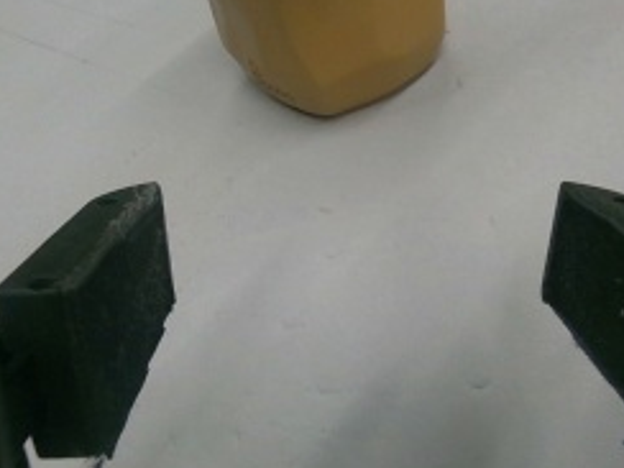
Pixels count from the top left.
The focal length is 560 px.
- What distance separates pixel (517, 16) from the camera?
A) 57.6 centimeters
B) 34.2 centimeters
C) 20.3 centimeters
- C
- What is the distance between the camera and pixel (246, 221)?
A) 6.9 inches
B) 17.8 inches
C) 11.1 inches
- A
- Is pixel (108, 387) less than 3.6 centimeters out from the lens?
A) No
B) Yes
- A
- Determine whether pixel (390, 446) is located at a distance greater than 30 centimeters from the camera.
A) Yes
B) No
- B
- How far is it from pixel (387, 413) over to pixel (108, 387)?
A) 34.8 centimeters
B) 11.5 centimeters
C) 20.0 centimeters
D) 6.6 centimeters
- D
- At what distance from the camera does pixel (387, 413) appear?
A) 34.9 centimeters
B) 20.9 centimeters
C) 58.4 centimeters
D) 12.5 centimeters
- D
